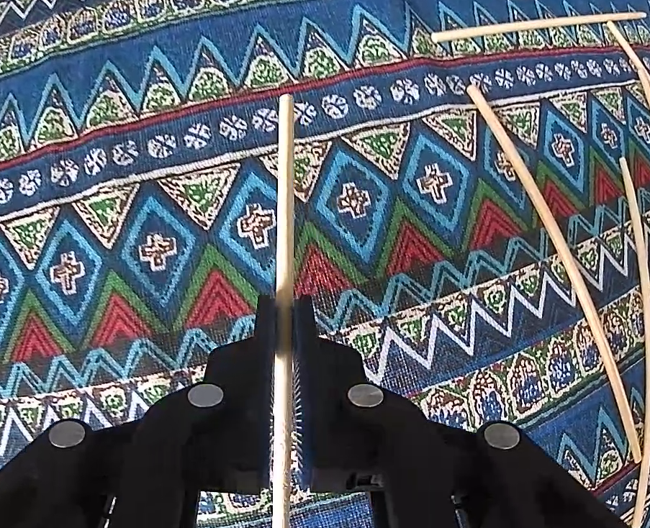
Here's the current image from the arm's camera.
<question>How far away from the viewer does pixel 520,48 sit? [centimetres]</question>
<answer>about 19.6 cm</answer>
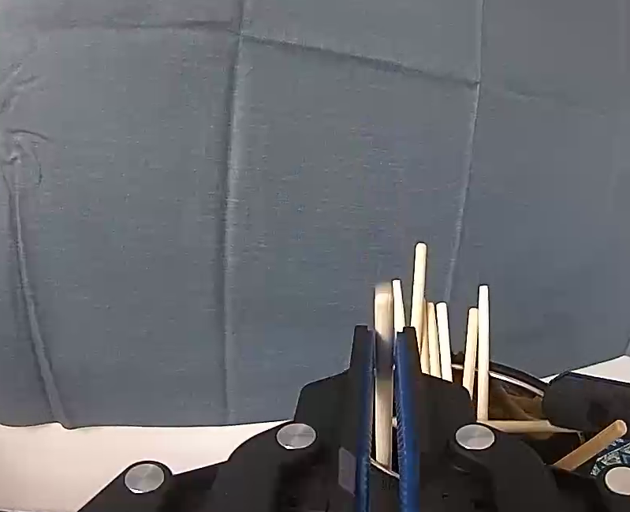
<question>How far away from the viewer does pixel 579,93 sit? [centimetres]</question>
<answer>about 42.4 cm</answer>
